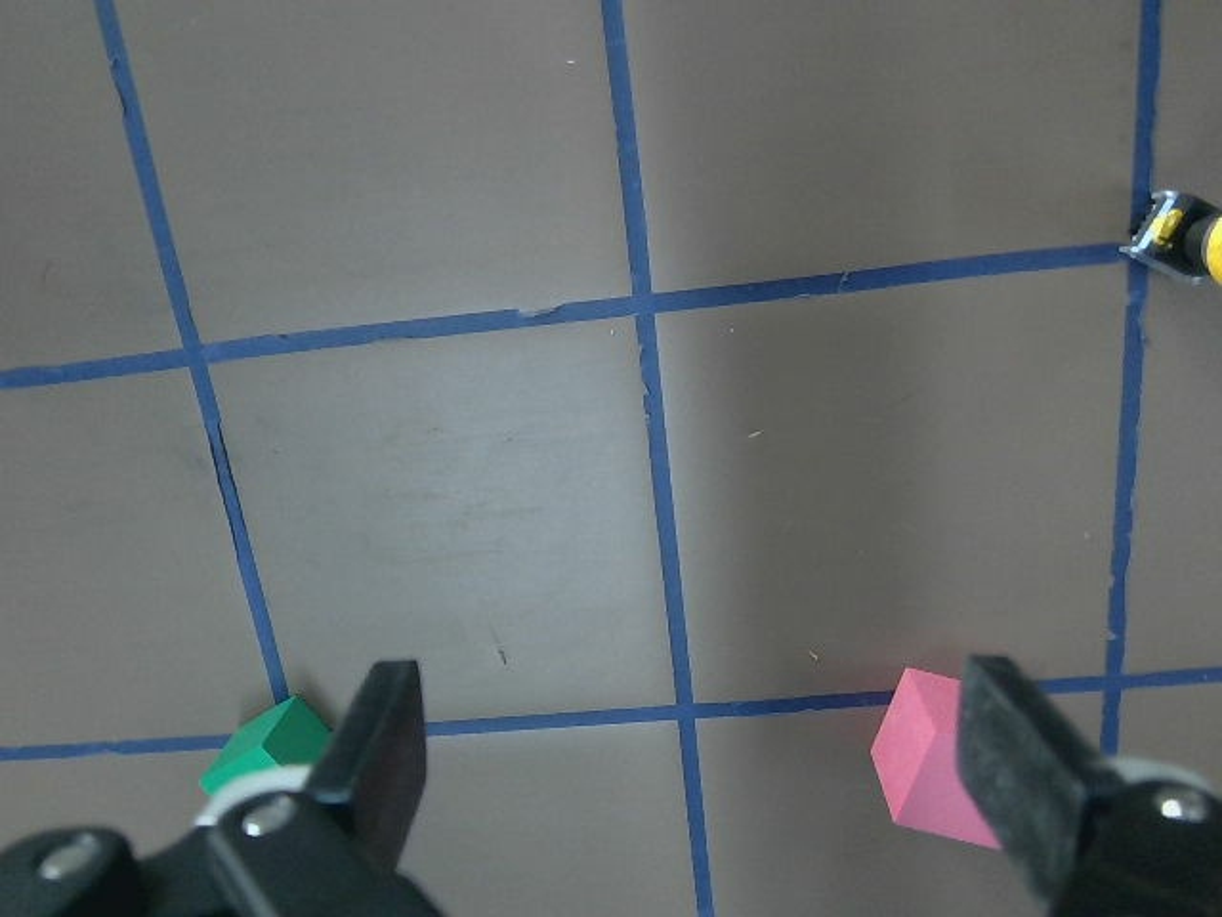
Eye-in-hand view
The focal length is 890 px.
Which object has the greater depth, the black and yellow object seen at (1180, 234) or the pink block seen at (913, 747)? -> The pink block
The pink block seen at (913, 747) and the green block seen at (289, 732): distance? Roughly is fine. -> 13 inches
